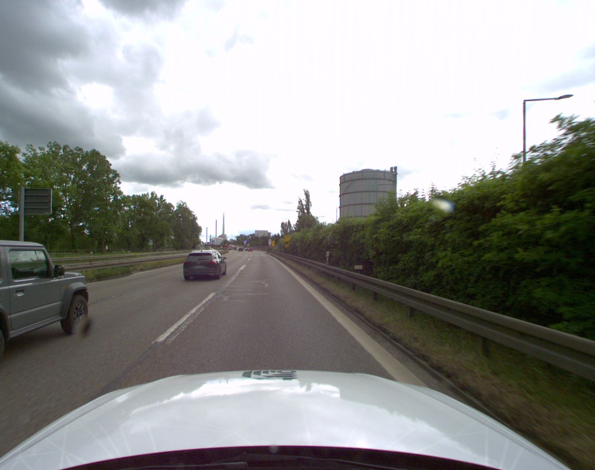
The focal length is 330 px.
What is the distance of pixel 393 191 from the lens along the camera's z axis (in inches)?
407

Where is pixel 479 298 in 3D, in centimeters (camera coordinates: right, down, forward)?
(285, 101, 554)

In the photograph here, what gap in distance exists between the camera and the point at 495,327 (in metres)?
3.86

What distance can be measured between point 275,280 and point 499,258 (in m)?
11.6

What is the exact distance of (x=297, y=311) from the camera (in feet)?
26.0

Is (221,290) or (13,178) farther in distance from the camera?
(13,178)

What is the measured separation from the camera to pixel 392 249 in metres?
8.59

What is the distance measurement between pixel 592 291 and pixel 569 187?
1108 millimetres

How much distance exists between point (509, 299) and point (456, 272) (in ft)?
2.44

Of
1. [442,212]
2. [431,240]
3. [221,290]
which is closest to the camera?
[442,212]

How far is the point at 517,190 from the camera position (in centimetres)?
445

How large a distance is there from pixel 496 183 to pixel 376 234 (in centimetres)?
370

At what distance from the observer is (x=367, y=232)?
10.5 m

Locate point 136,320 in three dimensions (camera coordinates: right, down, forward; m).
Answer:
(-3.46, 1.81, 6.74)

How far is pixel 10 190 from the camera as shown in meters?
31.3

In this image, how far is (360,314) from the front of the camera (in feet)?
23.5

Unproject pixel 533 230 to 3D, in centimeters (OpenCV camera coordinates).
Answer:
(252, -4, 385)

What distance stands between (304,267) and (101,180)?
150 feet

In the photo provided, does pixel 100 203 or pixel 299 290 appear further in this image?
pixel 100 203

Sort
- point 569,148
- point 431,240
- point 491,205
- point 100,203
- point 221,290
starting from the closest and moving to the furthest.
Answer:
point 569,148 < point 491,205 < point 431,240 < point 221,290 < point 100,203

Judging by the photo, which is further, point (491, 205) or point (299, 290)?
point (299, 290)

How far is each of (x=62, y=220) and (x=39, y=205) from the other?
16225 mm

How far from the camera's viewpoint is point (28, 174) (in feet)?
121
